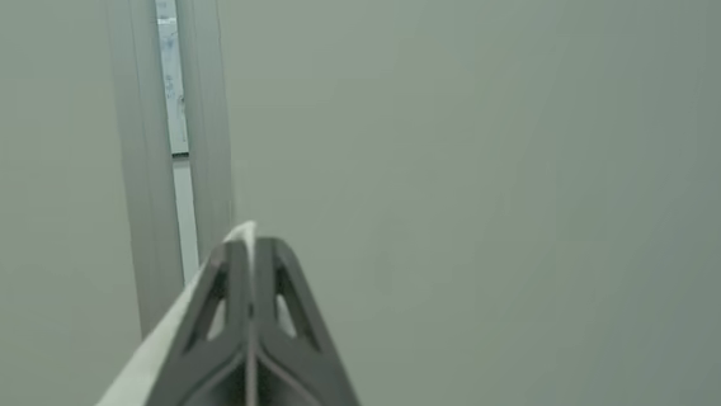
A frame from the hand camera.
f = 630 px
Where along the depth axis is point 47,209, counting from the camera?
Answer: I'd estimate 472 millimetres.
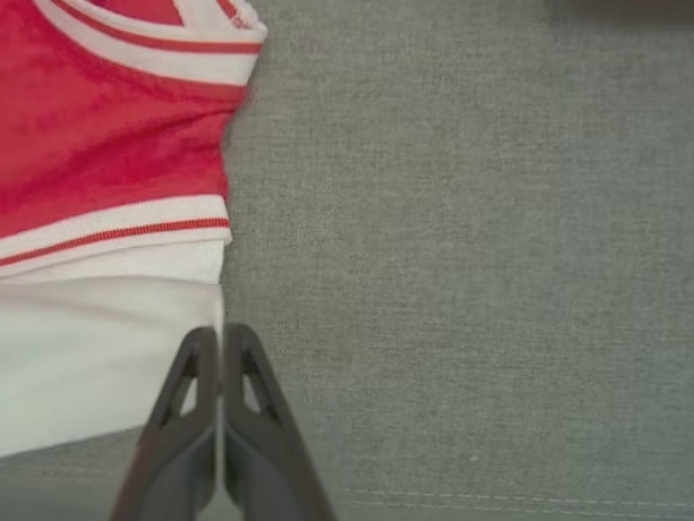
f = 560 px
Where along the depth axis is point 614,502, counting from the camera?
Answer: I'd estimate 223 millimetres.
